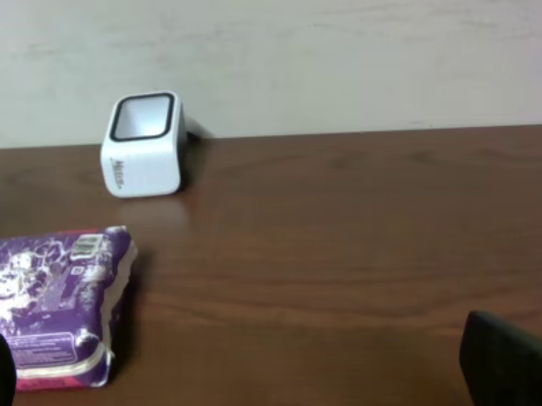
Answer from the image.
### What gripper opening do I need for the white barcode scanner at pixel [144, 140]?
roughly 9.1 cm

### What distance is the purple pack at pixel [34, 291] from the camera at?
29.8 cm from the camera.

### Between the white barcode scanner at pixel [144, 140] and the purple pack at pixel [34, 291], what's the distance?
About 23.7 cm.

